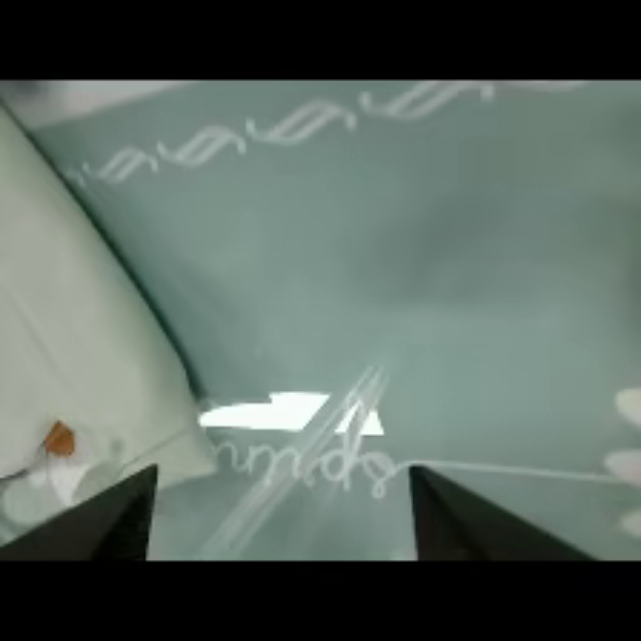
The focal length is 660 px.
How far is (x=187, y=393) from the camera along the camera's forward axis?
27.1 centimetres

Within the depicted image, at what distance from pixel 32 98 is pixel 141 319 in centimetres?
8.7

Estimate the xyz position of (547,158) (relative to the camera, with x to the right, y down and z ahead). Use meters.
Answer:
(0.064, -0.047, 0.155)

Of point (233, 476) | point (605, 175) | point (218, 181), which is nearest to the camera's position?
point (605, 175)

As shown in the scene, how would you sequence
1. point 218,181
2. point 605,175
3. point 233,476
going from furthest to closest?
point 233,476 → point 218,181 → point 605,175

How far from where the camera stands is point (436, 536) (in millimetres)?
175

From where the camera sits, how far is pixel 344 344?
21.7 cm

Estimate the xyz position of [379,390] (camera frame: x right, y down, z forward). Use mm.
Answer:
(34, 12, 219)

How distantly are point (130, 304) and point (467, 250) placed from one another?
134 millimetres

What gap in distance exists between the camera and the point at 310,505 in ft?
0.886

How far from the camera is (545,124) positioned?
0.152m

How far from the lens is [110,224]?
245mm

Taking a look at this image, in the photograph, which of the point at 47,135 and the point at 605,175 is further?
the point at 47,135

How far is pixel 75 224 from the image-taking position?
247 mm

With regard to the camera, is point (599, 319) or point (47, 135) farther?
point (47, 135)

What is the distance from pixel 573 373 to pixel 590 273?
0.031 metres

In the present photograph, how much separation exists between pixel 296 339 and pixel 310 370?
0.042 feet

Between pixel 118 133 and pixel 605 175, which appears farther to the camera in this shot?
pixel 118 133

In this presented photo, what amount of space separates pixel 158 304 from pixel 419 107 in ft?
0.424

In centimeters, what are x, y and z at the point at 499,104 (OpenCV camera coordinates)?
(5.2, -5.9, 15.5)

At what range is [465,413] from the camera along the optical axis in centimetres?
20.6

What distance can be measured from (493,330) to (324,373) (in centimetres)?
6.3

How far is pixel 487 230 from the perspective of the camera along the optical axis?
17.2cm
